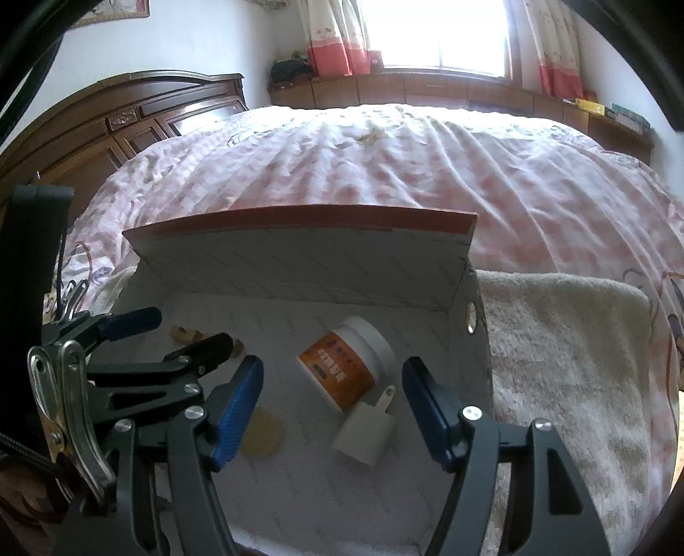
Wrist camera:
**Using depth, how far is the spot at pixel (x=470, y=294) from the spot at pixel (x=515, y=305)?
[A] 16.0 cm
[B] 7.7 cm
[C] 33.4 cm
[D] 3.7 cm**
B

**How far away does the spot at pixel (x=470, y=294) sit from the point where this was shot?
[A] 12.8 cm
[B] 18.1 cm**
A

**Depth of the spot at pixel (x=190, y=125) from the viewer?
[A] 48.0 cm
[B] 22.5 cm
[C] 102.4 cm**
C

